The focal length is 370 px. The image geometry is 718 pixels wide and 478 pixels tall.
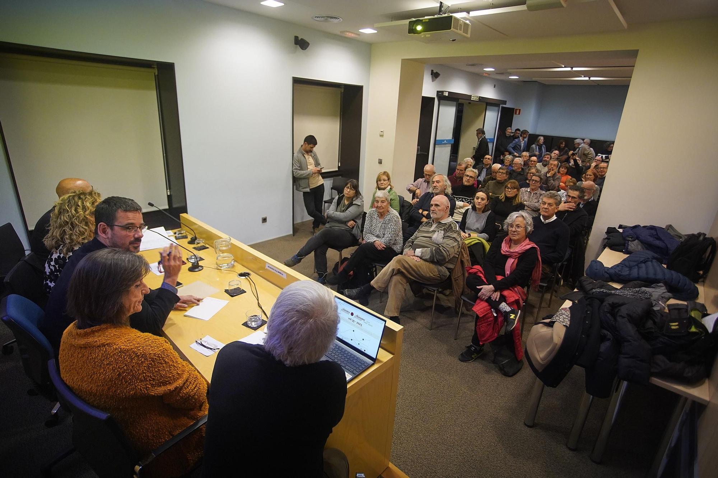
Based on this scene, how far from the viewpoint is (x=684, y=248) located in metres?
2.96

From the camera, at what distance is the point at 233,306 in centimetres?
203

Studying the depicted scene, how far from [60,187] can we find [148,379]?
7.48 feet

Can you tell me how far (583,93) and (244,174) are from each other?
1040 cm

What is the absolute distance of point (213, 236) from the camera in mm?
2818

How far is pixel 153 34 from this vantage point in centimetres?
352

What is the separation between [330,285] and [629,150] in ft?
10.9

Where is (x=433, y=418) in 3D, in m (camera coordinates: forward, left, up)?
(2.30, -0.46, -1.11)

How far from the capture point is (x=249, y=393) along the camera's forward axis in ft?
3.45

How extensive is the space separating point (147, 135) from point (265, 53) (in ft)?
5.48

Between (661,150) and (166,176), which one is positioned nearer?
(661,150)

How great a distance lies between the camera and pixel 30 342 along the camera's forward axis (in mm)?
1587

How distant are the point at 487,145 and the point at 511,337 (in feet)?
22.2

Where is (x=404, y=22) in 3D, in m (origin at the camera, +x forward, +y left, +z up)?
(3.86, -0.47, 2.24)

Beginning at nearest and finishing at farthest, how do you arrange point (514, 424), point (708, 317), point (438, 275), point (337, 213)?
point (708, 317) < point (514, 424) < point (438, 275) < point (337, 213)

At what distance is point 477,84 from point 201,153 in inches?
285

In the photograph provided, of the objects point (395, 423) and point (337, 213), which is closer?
point (395, 423)

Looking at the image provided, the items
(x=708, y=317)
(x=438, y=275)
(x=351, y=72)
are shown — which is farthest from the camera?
(x=351, y=72)

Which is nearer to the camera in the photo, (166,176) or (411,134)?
(166,176)

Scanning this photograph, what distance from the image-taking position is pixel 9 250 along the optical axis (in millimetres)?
2592

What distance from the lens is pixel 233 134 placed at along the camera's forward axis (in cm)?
443

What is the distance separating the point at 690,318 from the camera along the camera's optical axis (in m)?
1.79

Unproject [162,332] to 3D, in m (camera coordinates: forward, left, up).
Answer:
(1.79, 0.94, -0.45)
